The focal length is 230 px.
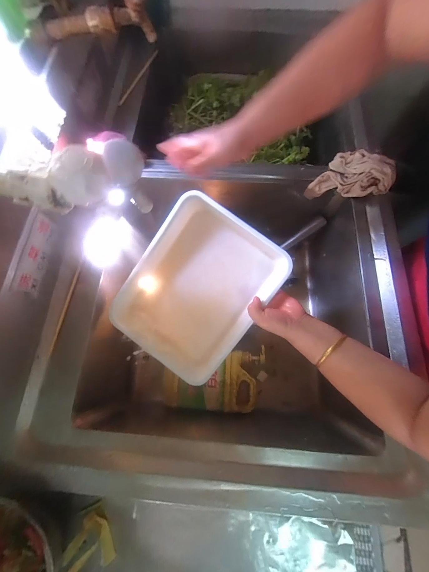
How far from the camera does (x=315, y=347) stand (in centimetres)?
36.3

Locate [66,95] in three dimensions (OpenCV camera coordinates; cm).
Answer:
(-28.2, -36.5, 43.1)

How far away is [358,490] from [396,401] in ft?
0.493

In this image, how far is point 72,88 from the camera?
1.432 feet

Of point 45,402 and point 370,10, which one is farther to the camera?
point 45,402

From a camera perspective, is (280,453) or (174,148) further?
(174,148)

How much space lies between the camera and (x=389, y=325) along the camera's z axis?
39.7 centimetres

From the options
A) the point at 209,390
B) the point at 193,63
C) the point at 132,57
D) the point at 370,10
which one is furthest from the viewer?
the point at 193,63

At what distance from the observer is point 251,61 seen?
76.1cm

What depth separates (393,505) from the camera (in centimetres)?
30.7

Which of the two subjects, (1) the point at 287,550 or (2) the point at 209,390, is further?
(2) the point at 209,390

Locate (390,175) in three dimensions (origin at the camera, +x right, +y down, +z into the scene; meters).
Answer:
(0.350, -0.221, 0.448)

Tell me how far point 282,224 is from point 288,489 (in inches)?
21.19

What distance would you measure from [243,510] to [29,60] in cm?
91.3

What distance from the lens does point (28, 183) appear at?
20.9cm

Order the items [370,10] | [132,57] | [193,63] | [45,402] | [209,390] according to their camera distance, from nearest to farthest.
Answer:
1. [370,10]
2. [45,402]
3. [209,390]
4. [132,57]
5. [193,63]

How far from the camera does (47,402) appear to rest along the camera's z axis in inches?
16.01

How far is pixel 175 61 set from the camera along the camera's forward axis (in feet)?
2.379

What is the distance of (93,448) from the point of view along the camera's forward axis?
35.1 cm

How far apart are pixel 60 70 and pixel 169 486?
733mm

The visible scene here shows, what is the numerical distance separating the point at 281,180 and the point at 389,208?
0.234m

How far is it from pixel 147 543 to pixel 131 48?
1116 mm

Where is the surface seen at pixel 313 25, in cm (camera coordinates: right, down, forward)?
(30.5, -80.7, 69.8)
